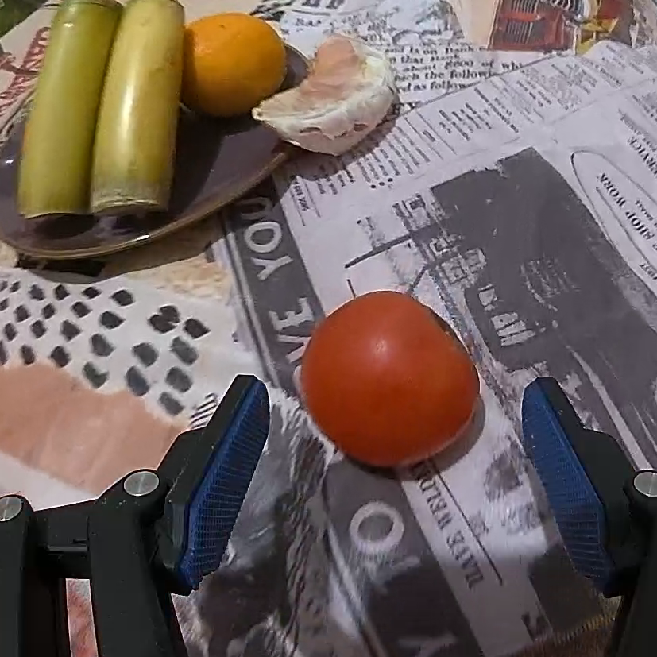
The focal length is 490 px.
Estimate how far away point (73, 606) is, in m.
0.11
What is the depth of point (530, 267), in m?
0.18
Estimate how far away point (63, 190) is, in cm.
17.5
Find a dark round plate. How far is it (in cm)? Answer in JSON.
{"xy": [223, 155], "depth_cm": 22.1}
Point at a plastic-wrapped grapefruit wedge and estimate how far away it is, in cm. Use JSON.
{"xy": [347, 94], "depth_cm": 21.0}
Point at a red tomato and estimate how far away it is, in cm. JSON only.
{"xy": [387, 377], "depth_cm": 12.0}
